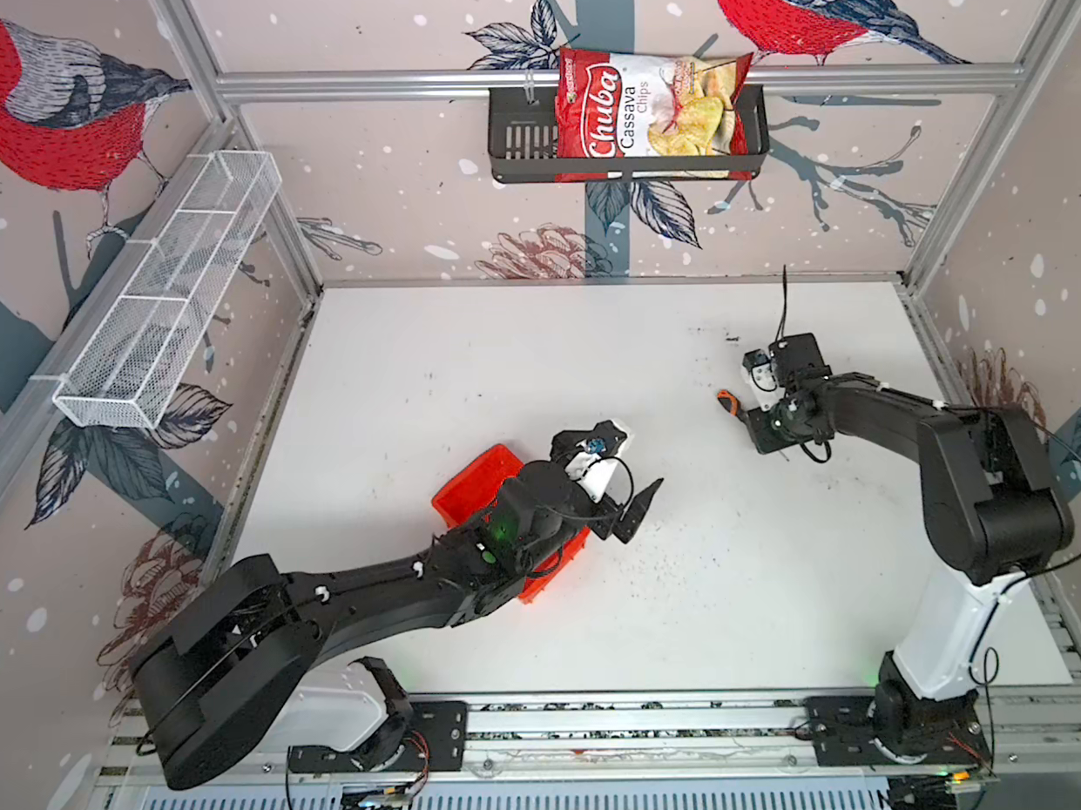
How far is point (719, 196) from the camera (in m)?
1.147
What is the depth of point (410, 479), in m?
0.968
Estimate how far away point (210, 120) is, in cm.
95.7
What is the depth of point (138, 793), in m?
0.723
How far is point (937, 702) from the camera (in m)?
0.638
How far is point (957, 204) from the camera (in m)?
1.115
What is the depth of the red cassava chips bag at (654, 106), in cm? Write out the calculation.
Endpoints: (653, 157), (655, 55)
Physical span: about 13.5 cm
Span in pixels = sqrt((655 - 653)^2 + (157 - 55)^2) = 102 px
Focal length: about 630 px
Depth = focal length * physical span / span in pixels = 630 * 13.5 / 102 = 83.4 cm
